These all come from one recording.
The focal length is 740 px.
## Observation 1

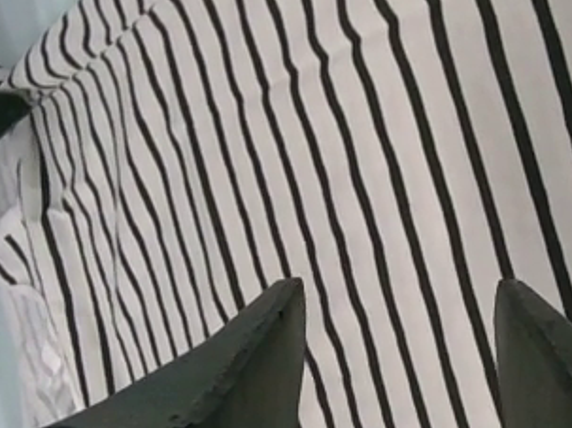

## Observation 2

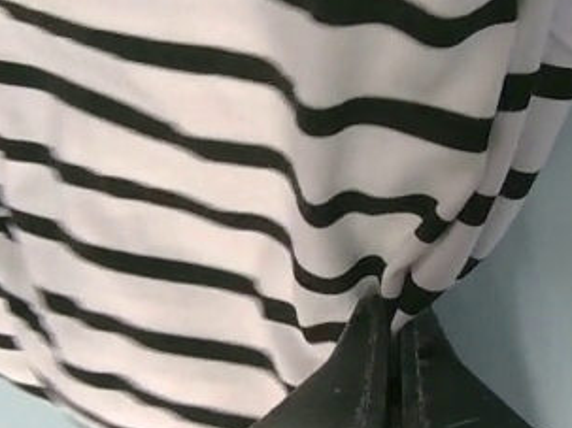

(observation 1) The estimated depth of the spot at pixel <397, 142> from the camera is 11.1 inches.
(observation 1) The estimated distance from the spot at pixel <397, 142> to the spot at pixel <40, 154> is 11.5 inches.
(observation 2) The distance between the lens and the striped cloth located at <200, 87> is 7.7 inches.
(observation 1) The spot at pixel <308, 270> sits 12.9 inches from the camera.
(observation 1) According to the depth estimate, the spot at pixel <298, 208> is 13.0 inches from the camera.
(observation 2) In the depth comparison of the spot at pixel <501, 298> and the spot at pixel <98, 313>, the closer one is the spot at pixel <501, 298>.
